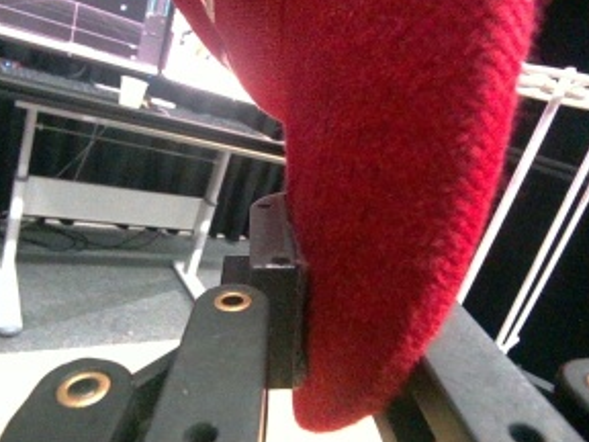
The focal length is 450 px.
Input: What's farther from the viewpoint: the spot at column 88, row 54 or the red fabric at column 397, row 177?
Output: The spot at column 88, row 54
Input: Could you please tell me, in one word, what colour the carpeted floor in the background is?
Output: Grey
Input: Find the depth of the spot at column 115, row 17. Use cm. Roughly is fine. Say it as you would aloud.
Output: One hundred thirty-six centimetres
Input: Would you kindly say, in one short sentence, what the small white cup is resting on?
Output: The cup is on the desk in the background.
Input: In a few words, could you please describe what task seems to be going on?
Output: Gripping and handling red knitted fabric
